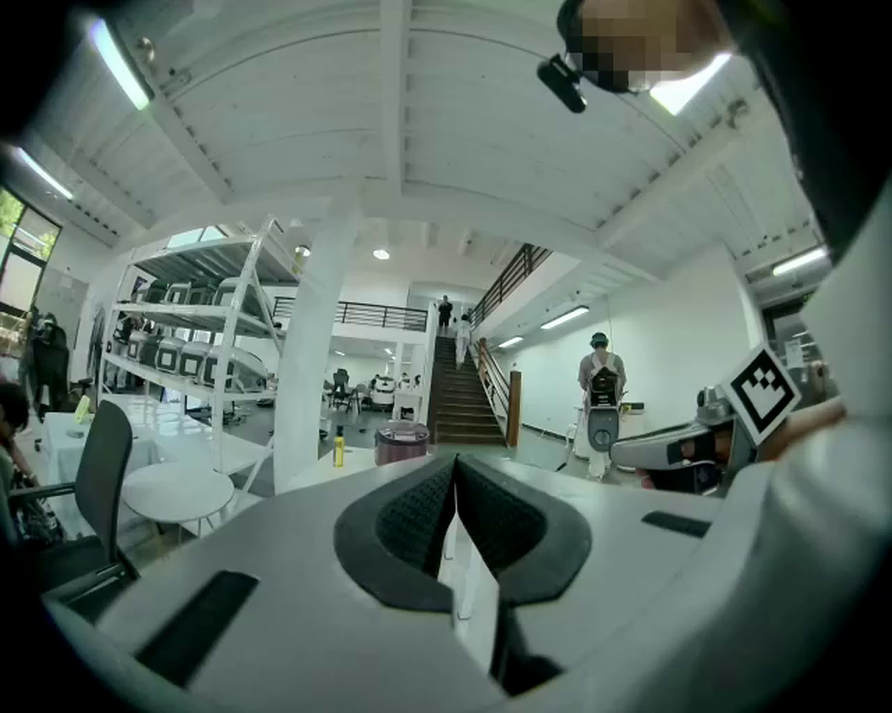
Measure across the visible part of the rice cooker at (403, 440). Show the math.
Real size ≈ 23.0 cm
Edge pixels: (375, 444), (428, 437)
Size in pixels = √((428 − 375)² + (444 − 437)²) = 53 px
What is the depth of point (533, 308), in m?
3.59
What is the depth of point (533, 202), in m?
1.62
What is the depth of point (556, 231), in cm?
170.9
